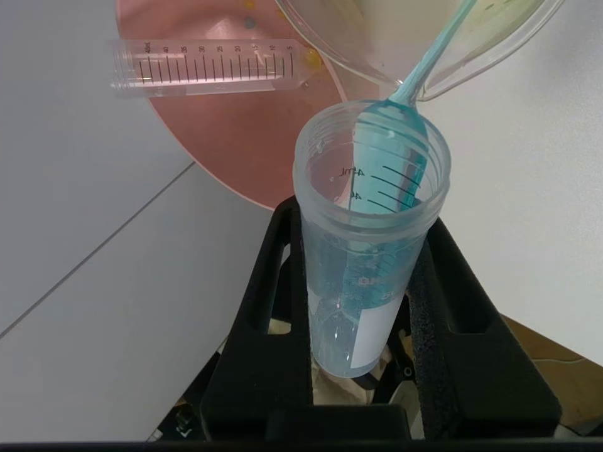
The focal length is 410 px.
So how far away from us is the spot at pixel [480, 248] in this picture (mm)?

Somewhere near 292 mm.

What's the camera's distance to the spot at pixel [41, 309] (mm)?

About 342 mm.

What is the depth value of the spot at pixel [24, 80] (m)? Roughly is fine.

The depth is 0.25 m.

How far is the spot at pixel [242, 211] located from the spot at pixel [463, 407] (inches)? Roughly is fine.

Roughly 20 in.

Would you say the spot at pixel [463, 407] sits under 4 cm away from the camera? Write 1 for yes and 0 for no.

0

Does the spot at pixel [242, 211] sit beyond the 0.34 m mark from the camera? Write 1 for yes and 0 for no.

1

